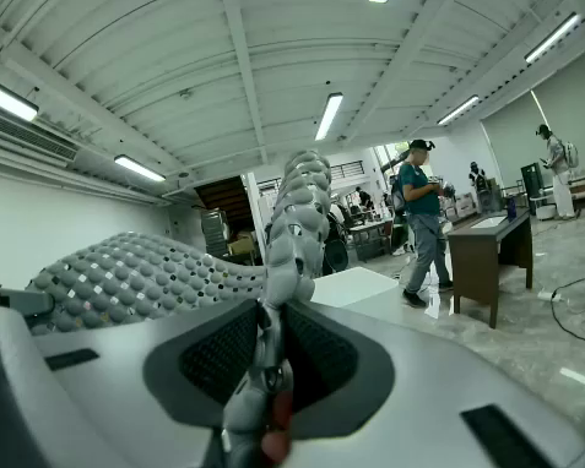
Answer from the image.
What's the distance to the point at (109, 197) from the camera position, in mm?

2656 mm, roughly.

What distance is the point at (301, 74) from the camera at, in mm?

Roughly 1735 mm from the viewpoint.

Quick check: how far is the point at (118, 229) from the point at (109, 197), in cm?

Approximately 68.2 cm.

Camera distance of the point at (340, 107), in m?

2.636 m or so.

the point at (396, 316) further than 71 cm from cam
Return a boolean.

true

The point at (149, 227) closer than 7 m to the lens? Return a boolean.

true

